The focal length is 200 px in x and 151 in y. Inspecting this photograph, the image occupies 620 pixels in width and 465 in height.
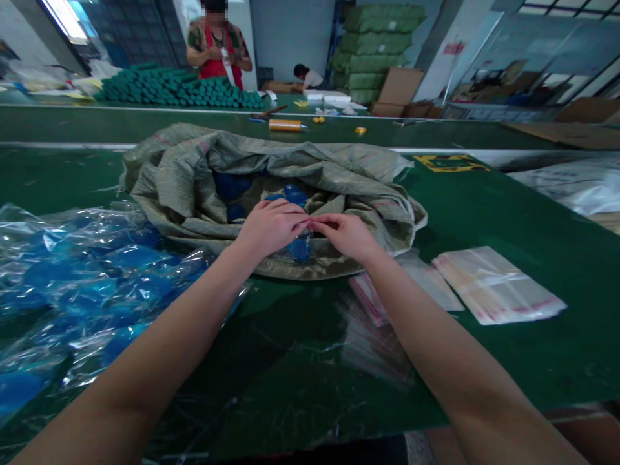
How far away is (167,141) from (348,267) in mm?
583

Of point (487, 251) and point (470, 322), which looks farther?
point (487, 251)

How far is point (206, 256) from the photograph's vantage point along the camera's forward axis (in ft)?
1.160

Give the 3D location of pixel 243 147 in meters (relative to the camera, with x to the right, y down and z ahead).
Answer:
(-0.193, -0.325, 0.576)

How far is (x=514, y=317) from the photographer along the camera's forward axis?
326mm

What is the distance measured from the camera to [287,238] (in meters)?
0.289

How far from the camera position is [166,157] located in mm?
441

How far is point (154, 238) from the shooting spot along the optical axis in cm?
40.4

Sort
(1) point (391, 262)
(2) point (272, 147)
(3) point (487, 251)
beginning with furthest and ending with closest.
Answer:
1. (2) point (272, 147)
2. (3) point (487, 251)
3. (1) point (391, 262)

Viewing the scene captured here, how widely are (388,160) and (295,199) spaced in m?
0.343

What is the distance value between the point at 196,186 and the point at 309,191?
1.004 feet

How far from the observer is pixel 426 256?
17.96 inches

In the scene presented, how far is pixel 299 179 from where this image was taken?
0.641m

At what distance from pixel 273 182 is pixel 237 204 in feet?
0.645

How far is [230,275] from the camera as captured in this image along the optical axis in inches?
9.97

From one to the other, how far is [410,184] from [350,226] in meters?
0.536

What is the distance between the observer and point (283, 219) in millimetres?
268

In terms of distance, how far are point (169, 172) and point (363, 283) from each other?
0.496m

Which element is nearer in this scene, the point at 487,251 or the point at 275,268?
the point at 275,268

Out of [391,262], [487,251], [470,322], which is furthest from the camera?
[487,251]

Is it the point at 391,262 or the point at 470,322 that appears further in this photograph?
the point at 470,322

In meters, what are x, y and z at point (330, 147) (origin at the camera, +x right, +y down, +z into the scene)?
(0.071, -0.401, 0.730)

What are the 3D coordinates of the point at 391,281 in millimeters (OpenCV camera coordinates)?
(108, 87, 273)
